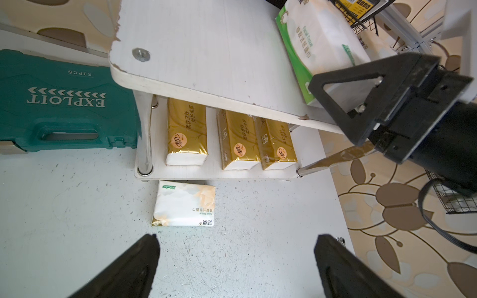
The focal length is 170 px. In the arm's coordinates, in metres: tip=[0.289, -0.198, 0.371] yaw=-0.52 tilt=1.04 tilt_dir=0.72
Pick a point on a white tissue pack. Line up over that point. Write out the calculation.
White tissue pack: at (184, 207)
Going straight down, the gripper lands at: (161, 242)
Offset right in the picture ≈ 0.029 m
Offset up in the picture ≈ 0.064 m
Picture right, in the arm's axes = (cos(yaw), sin(yaw)) = (cos(-0.52), sin(-0.52)) = (0.868, -0.497)
Picture up, in the arm's axes = (-sin(yaw), cos(yaw)) = (0.497, 0.868)
Move = offset right × picture right + offset up × picture up = 0.029 × (0.868, -0.497) + 0.064 × (0.497, 0.868) = (0.057, 0.041) m
New position = tip + move = (0.289, -0.198) + (0.057, 0.041) = (0.346, -0.157) m
Distance to move = √(0.057² + 0.041²) = 0.070 m
Lined up before the move (within 0.02 m)? 0.070 ≥ 0.02, so no
